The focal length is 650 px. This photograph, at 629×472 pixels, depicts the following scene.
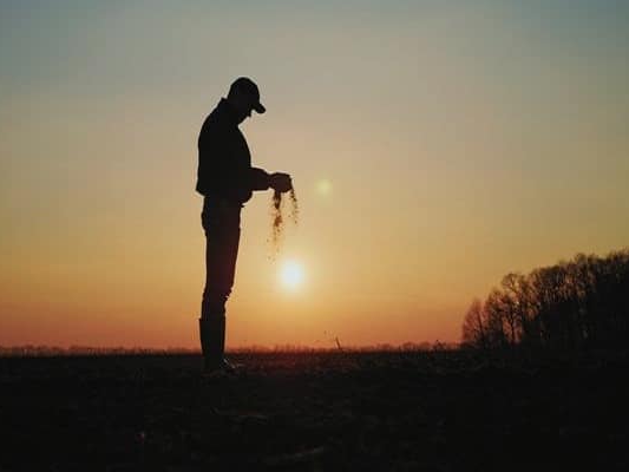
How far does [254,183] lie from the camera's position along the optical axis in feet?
30.8

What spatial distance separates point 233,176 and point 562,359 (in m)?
4.97

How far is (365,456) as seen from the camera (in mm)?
3930

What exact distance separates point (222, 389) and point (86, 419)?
1.64 m

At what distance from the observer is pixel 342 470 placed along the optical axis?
3.66m

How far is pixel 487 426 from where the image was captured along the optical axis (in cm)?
460

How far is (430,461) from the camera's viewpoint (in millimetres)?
3816

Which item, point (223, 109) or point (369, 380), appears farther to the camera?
point (223, 109)

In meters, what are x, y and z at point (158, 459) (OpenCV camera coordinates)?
(-0.96, 1.38, 4.02)

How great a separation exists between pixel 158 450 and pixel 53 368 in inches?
329

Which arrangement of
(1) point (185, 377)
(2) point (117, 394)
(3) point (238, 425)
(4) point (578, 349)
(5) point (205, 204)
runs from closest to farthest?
(3) point (238, 425) < (2) point (117, 394) < (1) point (185, 377) < (5) point (205, 204) < (4) point (578, 349)

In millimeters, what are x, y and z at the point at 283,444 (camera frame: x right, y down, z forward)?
(-204, 1382, 4338)

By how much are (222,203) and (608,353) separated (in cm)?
604

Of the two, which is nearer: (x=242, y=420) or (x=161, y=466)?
(x=161, y=466)

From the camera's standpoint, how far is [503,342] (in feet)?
49.5

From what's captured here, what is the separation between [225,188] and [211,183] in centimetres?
20

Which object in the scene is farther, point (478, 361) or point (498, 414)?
point (478, 361)

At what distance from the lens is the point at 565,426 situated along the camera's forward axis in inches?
176

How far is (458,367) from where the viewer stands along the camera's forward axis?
26.6 ft

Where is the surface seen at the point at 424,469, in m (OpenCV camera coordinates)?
(0.61, 1.30, 3.67)

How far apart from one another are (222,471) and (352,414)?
156cm

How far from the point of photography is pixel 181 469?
12.5 feet

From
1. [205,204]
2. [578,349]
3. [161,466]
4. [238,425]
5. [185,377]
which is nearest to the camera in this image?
[161,466]
